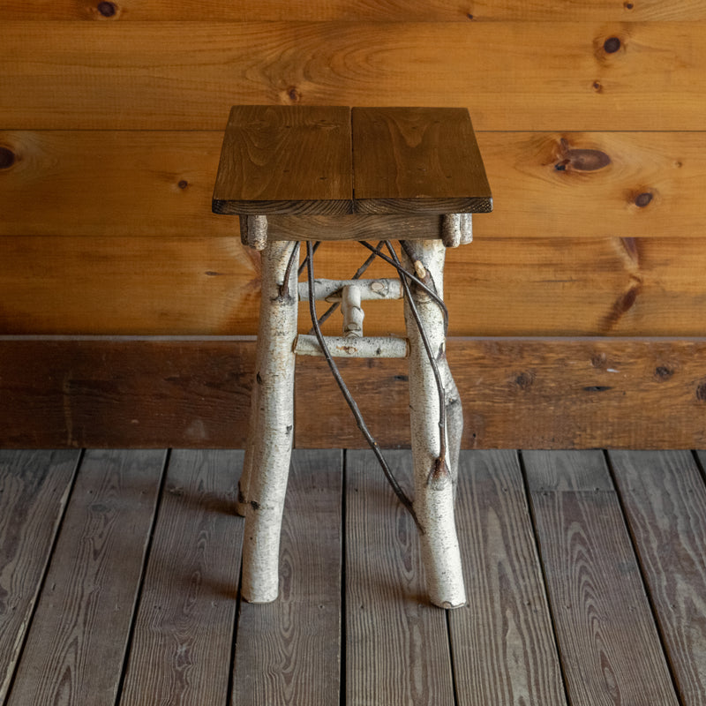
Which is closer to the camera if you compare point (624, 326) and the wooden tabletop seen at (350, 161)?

The wooden tabletop seen at (350, 161).

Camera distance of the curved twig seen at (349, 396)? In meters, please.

Roughly 1.89 metres.

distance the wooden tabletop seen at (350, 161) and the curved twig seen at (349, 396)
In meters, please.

Roughly 0.31 metres.

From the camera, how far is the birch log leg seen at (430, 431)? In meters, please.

Roughly 1.89 metres.

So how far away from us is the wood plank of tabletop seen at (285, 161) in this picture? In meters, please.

Roughly 1.77 metres.

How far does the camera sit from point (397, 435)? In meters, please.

Roughly 2.31 metres.

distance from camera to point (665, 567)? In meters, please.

Roughly 2.07 metres.

